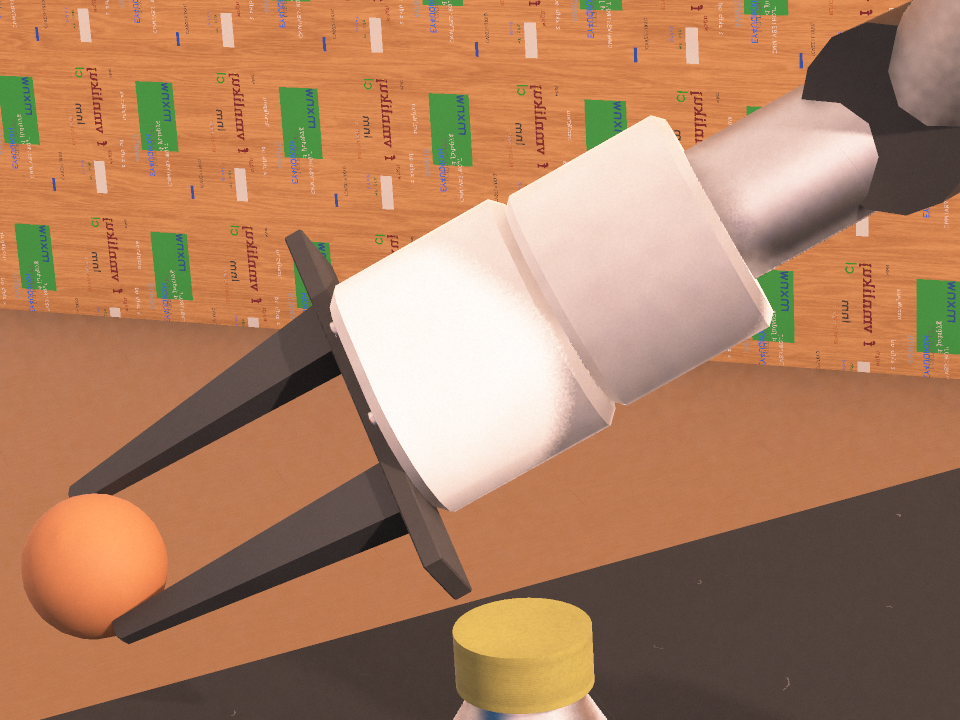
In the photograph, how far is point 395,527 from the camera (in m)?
0.80

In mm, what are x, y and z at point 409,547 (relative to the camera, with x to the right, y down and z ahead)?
(-74, 197, 2972)

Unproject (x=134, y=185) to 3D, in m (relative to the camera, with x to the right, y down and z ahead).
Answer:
(-0.447, -0.226, 3.654)

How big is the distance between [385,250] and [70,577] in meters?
2.75

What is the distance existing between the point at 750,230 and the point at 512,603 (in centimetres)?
20.3

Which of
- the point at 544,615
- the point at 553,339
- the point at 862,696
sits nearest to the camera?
the point at 544,615

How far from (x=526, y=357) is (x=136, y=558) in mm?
131

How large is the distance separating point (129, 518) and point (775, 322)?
2.62 metres

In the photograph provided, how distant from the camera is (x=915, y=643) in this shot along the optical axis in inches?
37.13

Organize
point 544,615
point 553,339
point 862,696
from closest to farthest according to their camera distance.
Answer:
1. point 544,615
2. point 553,339
3. point 862,696

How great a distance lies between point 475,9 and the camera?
11.157 feet

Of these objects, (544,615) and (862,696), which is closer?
(544,615)

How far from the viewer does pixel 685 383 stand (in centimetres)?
338.2

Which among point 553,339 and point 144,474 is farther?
point 144,474

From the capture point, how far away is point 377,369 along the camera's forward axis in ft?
2.60

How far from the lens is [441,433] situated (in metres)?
0.78

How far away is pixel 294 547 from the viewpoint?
801 millimetres

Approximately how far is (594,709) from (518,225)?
21.2 cm

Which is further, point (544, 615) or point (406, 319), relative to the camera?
point (406, 319)

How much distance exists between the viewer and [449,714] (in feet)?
3.00

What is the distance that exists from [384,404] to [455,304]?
0.04 meters

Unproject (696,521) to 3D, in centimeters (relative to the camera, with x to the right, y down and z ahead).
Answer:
(23.0, 17.1, 299.4)

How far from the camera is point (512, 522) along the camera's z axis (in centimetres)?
301.9
